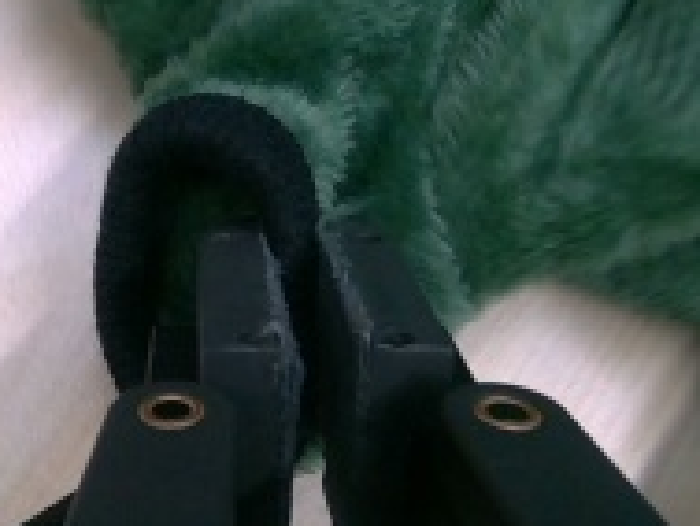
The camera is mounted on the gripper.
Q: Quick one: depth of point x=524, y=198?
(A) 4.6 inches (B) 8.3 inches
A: A
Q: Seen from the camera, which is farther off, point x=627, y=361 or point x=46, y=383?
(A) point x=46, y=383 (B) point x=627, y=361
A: B
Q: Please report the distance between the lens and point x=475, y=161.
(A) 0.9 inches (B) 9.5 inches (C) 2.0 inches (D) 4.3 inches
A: D
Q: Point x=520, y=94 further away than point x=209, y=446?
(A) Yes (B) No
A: A
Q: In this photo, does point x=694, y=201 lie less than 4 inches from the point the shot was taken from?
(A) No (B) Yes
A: A
